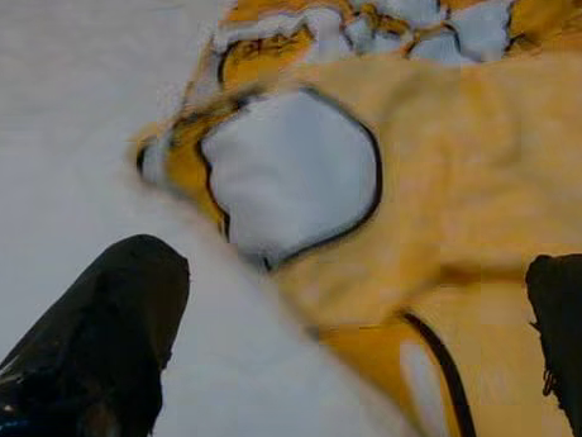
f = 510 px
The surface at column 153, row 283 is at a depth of 9.2 cm.
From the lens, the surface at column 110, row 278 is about 8.4 cm away.
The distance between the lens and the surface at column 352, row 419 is 23.0 cm.
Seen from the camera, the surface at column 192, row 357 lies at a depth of 27.0 cm.
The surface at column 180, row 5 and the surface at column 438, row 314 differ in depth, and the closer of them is the surface at column 438, row 314.
